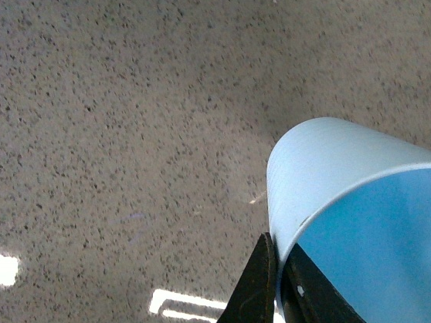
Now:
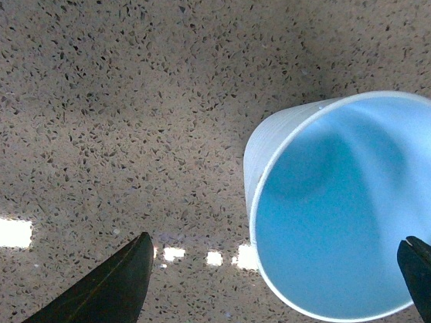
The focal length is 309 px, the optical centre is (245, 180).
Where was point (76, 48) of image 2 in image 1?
[178, 203]
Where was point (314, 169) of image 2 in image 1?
hidden
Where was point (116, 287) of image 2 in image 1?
on the gripper
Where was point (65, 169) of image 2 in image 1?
[153, 280]
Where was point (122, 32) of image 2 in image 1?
[209, 196]
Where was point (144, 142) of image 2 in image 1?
[211, 266]
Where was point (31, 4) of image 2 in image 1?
[156, 177]
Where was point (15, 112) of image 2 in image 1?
[130, 241]
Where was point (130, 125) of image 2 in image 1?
[203, 254]
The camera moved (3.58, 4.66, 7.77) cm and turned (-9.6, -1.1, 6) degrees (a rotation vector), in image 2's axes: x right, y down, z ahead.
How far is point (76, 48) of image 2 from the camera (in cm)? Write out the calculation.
Same point in image 1: (178, 203)
Lens distortion: small
Without the rotation = (178, 203) rotated by (9.6, 1.1, -6) degrees = (184, 158)
Parallax in y = 158 - 48 = 110 px
Pixels from centre = 158 - 180 = -22 px
Depth = (focal length · move down - pixels from centre · move ahead) / parallax = (309 · 4.66 - (-22) · 7.77) / 110 = (1439.94 - (-170.94)) / 110 = 1610.88 / 110 = 14.6 cm
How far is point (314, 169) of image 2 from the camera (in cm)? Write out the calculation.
Same point in image 1: hidden, so can't triangulate
Estimated depth ≈ 17.3 cm
